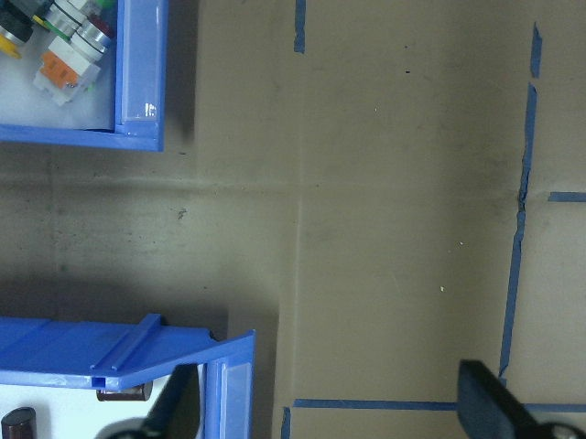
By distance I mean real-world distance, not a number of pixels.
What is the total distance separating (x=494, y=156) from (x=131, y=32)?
0.361 metres

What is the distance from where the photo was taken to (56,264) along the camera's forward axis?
0.444 metres

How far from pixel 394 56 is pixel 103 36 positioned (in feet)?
0.887

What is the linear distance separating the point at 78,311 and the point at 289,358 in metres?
0.232

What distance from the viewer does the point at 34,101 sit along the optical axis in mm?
393

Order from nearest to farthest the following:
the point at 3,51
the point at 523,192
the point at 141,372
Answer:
1. the point at 141,372
2. the point at 3,51
3. the point at 523,192

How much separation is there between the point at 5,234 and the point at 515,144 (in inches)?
21.13

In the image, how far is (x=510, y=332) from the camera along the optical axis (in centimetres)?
46.3

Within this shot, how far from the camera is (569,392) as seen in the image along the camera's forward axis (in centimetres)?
47.4

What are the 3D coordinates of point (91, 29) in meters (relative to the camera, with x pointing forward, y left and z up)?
(0.363, 0.177, 0.163)

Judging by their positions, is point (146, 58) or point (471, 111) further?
point (471, 111)

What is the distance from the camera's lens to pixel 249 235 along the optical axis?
44.3cm

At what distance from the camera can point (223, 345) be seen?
0.375 m

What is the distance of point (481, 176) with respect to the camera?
439 mm

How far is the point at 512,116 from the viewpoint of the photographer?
432 millimetres

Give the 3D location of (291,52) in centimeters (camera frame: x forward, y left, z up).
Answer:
(42.0, 0.5, 16.5)

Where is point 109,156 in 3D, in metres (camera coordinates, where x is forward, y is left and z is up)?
(0.431, 0.190, 0.063)

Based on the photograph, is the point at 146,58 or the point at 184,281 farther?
the point at 184,281

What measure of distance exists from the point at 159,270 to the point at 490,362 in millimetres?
374

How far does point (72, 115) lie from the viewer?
39.5 cm

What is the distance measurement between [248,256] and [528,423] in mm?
355

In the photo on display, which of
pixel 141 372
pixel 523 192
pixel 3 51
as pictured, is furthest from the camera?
pixel 523 192

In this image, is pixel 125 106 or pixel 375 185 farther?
pixel 375 185
